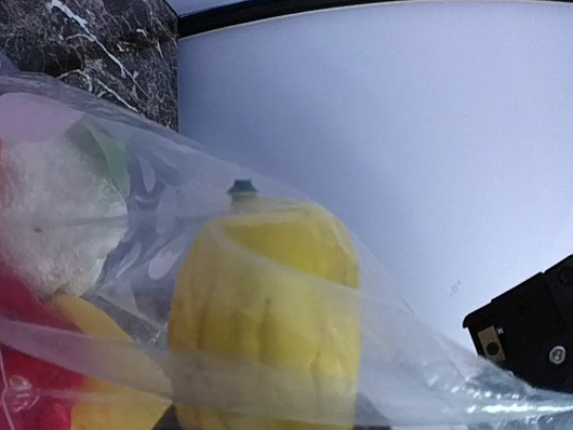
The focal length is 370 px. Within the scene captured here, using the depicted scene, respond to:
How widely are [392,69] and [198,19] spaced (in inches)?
13.75

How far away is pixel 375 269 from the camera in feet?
1.813

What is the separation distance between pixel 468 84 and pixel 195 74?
0.470 meters

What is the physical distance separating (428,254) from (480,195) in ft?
0.420

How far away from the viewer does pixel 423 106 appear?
55.2 centimetres

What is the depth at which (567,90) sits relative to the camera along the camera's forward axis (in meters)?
0.514

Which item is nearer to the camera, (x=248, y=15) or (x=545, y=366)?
(x=545, y=366)

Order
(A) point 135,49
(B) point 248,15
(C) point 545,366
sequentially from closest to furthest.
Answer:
(C) point 545,366 → (A) point 135,49 → (B) point 248,15

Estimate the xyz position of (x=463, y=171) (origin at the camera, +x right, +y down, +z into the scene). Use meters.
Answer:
(0.281, -0.069, 0.541)

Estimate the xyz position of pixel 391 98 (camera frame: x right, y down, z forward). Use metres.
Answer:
(0.170, -0.185, 0.559)

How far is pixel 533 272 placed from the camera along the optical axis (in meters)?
0.512

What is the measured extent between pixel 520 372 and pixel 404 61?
0.553m

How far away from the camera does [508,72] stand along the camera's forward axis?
53.4 cm

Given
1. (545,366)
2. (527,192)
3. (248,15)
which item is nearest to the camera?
(545,366)

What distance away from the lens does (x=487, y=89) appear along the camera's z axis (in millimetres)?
539

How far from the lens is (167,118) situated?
0.484m

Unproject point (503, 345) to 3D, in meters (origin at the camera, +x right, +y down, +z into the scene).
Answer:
(0.093, 0.055, 0.133)

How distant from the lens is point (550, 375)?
102 millimetres

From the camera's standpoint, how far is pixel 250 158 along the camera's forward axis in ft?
1.925

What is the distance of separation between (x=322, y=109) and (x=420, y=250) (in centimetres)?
26.7

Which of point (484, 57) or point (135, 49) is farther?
point (484, 57)

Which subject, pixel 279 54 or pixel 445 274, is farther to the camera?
pixel 279 54

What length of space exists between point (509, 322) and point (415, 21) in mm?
583
